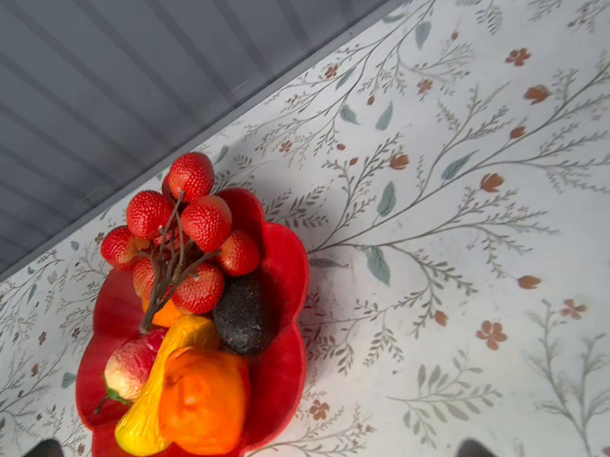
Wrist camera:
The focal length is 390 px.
Is the pink-red strawberry at column 208, row 221 skinnier than 0.73 inches?
[A] No [B] Yes
Answer:
[A] No
Is the dark avocado at column 243, row 313 too wide to fit between gripper fingers opened all the way to 0.75 inches?
[A] No [B] Yes
Answer:
[B] Yes
How must the pink-red strawberry at column 208, row 221 translate in the camera frame (left/right, up/down, forward/back) to arrive where the dark avocado at column 243, row 313 is?
[A] right 1.0 inches, down 2.6 inches and forward 0.3 inches [B] right 1.0 inches, up 2.6 inches and forward 0.3 inches [C] left 1.0 inches, down 2.6 inches and forward 0.3 inches [D] left 1.0 inches, up 2.6 inches and forward 0.3 inches
Answer:
[A] right 1.0 inches, down 2.6 inches and forward 0.3 inches
